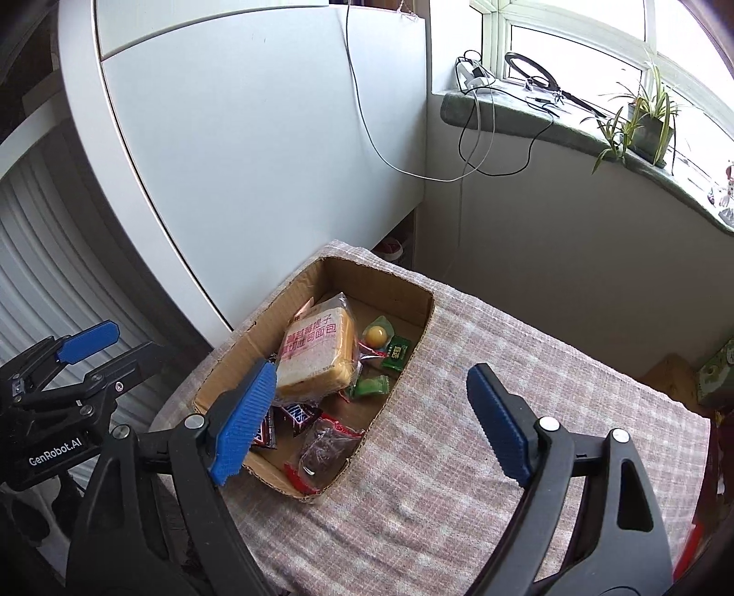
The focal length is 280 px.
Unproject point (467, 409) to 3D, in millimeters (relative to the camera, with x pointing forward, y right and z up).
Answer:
(284, 110, -133)

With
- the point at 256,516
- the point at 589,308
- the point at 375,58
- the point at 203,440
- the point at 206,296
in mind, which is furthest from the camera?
the point at 589,308

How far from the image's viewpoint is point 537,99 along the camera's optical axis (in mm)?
587

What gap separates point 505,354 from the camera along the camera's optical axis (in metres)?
0.322

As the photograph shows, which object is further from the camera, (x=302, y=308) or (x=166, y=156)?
(x=302, y=308)

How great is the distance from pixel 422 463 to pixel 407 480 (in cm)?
2.4

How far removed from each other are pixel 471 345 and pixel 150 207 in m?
0.403

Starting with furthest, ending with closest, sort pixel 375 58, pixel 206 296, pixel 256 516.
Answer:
1. pixel 375 58
2. pixel 206 296
3. pixel 256 516

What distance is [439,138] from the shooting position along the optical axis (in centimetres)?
61.1

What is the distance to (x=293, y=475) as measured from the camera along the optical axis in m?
0.229

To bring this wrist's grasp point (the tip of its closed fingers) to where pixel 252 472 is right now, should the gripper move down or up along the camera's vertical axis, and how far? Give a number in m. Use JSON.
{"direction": "down", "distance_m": 0.120}

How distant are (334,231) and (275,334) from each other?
0.244 metres

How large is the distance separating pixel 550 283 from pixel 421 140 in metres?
0.510

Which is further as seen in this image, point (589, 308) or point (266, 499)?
point (589, 308)

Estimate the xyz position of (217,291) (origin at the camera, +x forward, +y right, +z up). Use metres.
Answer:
(0.344, -0.205, -0.002)

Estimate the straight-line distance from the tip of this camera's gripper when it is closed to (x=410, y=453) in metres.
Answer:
0.191

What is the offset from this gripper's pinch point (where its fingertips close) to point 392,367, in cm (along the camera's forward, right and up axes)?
(18.4, 2.6, -5.1)

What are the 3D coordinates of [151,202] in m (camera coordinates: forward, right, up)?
(0.219, -0.225, 0.092)

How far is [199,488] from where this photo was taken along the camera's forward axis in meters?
0.045

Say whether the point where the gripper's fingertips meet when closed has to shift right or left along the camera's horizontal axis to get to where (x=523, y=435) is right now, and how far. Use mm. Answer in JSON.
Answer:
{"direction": "right", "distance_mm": 43}

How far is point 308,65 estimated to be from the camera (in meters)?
0.286

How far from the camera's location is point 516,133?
48.4 centimetres

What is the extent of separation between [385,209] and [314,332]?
0.423 m

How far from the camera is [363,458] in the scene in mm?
256

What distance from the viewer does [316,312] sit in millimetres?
314

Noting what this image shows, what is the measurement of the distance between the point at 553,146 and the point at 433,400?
1.825 ft
